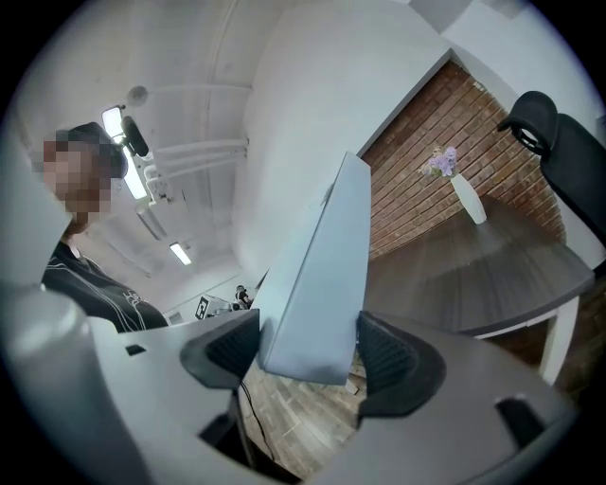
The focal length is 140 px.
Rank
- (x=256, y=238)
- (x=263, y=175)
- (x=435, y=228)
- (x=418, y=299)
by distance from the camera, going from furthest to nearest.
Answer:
(x=256, y=238) > (x=263, y=175) > (x=435, y=228) > (x=418, y=299)

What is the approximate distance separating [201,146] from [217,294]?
13.667 ft

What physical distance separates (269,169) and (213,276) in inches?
164.43

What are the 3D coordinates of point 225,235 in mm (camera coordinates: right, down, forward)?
(-2308, -218, 3863)

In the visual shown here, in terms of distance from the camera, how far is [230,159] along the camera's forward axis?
1.77 meters

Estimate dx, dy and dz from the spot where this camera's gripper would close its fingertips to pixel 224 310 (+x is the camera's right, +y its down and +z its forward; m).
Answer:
(-0.177, 0.103, 0.180)

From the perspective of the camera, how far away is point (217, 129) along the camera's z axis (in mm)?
1473

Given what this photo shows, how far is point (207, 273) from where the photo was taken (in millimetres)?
4124

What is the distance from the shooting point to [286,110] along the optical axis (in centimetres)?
102.2

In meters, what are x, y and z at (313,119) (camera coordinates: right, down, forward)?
(0.070, -0.950, 0.901)

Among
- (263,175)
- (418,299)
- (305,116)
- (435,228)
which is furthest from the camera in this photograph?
(263,175)

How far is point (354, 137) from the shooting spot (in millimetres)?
774

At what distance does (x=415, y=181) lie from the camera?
72.9 centimetres

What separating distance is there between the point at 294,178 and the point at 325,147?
17.87 inches

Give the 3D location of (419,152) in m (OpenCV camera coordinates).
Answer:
(0.695, -0.549, 0.636)

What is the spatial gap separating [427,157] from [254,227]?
8.184 feet

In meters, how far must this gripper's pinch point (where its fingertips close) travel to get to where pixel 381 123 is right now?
1.01

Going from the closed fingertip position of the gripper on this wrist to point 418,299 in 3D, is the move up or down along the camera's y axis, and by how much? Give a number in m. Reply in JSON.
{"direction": "down", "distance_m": 0.124}

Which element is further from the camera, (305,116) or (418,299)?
(305,116)

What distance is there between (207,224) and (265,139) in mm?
2607

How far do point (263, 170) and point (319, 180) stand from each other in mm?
901

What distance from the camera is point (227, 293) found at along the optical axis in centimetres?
412.5

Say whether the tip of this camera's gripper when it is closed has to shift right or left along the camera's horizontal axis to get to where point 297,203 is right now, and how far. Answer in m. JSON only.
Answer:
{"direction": "left", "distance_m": 0.064}

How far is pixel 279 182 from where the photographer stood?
1.49 meters

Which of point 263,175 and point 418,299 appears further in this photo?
point 263,175

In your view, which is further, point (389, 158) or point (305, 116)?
point (305, 116)

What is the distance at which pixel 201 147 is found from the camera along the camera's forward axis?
4.348 feet
